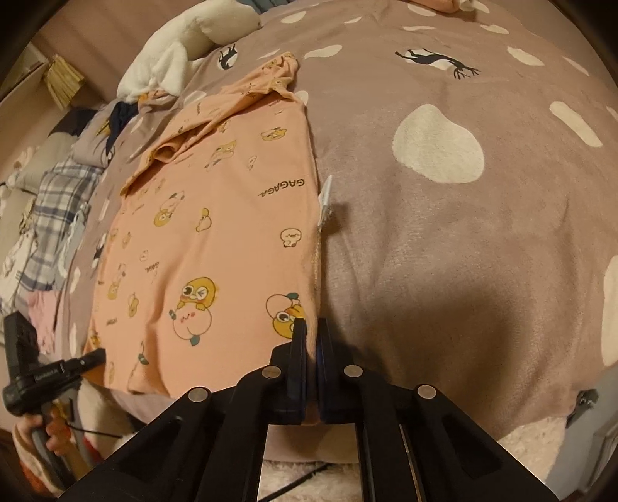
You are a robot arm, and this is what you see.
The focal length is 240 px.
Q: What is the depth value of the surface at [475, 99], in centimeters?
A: Its depth is about 12.1cm.
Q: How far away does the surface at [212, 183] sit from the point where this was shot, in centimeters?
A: Approximately 19.7cm.
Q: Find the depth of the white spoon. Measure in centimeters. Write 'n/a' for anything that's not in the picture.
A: n/a
